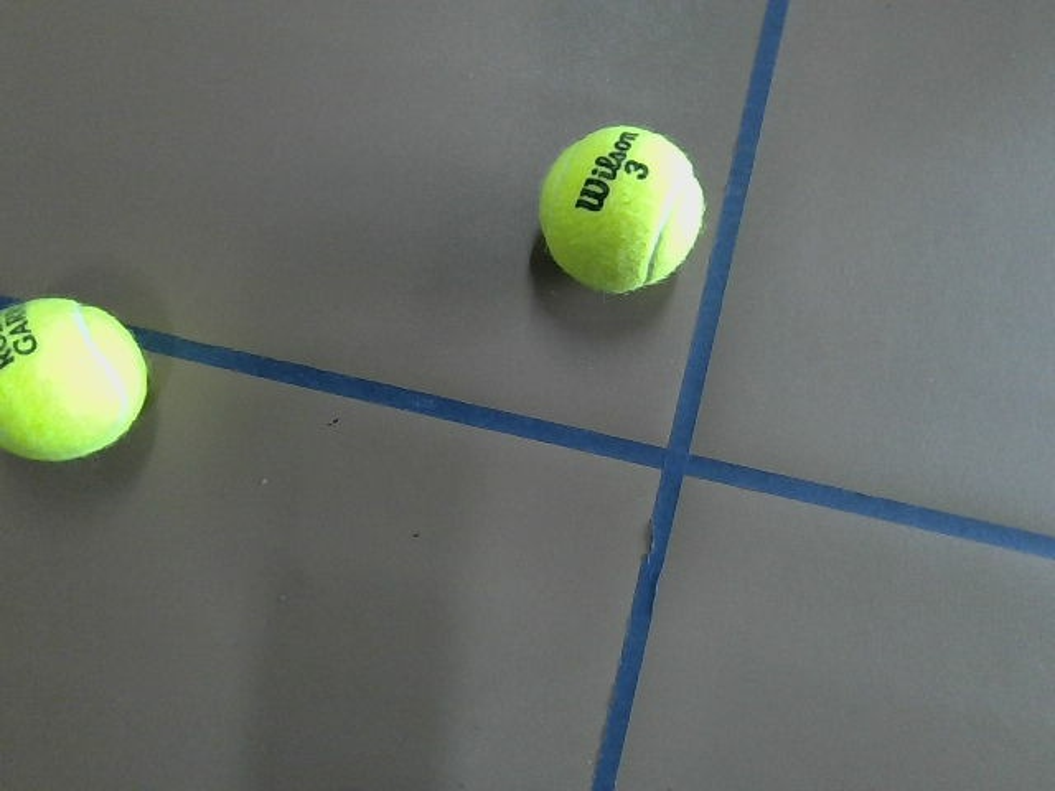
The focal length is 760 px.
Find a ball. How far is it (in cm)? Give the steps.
Pixel: (71, 363)
Edge pixels: (74, 302), (74, 458)
Apparent size = 458 − 302 = 156 px
Real size ≈ 6.4 cm
Depth = focal length × real size / apparent size = 760 × 6.4 / 156 = 31.2 cm
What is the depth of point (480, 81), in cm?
36.5
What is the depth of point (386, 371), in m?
0.36
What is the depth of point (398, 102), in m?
0.36
